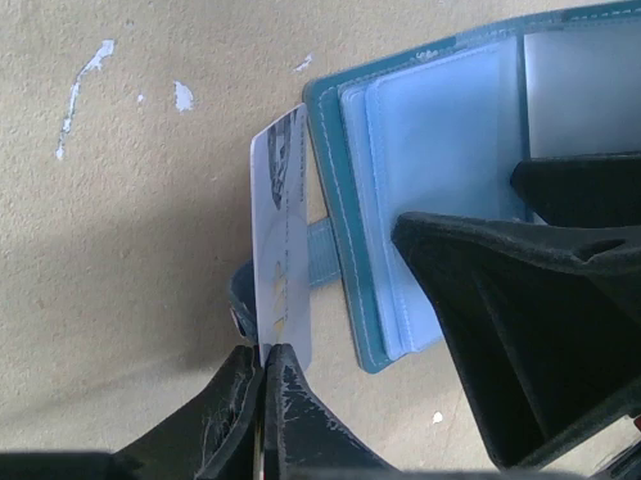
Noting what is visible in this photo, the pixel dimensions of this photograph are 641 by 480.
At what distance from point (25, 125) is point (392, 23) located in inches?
4.23

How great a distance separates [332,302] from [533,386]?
0.072 m

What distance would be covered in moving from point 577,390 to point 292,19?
0.118 metres

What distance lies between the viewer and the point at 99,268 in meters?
0.140

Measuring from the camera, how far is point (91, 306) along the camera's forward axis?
0.462ft

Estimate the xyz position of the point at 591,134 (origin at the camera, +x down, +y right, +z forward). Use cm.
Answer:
(-3.6, 9.2, 19.3)

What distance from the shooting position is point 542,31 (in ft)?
0.646

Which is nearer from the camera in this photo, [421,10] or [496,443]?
[496,443]

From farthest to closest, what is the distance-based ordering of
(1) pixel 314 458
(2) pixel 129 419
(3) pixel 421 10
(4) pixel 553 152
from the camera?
(4) pixel 553 152
(3) pixel 421 10
(2) pixel 129 419
(1) pixel 314 458

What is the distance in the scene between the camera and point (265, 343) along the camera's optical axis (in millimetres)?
134

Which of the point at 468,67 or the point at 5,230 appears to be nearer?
the point at 5,230

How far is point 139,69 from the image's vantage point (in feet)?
0.439

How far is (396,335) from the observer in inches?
7.77

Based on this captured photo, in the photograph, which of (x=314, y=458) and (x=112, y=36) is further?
(x=112, y=36)

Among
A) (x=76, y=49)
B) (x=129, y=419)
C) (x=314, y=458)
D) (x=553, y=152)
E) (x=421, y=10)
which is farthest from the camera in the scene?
(x=553, y=152)

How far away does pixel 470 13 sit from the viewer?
0.607 feet

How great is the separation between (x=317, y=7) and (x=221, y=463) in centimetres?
12.8

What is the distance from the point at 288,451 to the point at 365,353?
121mm

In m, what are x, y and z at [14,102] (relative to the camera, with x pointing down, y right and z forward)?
(-0.031, -0.069, 0.121)

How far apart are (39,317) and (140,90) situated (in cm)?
6.2

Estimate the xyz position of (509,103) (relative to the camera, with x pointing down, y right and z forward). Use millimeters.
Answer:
(-48, 66, 200)

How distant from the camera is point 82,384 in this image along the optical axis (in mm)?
145

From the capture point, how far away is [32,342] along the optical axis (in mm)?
135
